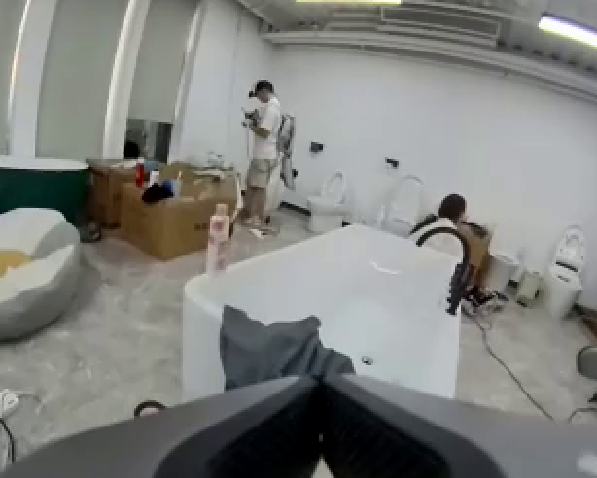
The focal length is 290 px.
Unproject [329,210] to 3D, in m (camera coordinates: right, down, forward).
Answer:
(0.380, -0.346, 3.543)

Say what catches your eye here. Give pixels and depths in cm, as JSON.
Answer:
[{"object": "cloth", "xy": [271, 344], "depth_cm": 54.9}]

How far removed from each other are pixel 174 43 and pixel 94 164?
5.817 ft

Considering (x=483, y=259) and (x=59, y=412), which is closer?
(x=59, y=412)

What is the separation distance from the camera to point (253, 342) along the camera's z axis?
1.836 feet

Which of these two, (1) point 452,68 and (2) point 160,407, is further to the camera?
(1) point 452,68

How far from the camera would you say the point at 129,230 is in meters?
2.125

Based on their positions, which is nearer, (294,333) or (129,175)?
(294,333)

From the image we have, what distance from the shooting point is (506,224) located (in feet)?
10.061

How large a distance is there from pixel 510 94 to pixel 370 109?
1774 mm

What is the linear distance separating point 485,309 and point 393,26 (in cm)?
316.5

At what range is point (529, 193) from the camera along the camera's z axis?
288.2cm

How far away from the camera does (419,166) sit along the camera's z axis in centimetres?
345.9

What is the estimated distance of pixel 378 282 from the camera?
5.850 ft

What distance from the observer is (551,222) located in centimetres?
280.5

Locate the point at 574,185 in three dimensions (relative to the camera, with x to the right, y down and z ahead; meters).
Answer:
(3.233, -0.626, 2.611)

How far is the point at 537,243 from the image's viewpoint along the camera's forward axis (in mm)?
2916

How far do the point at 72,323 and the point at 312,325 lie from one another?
128.5cm
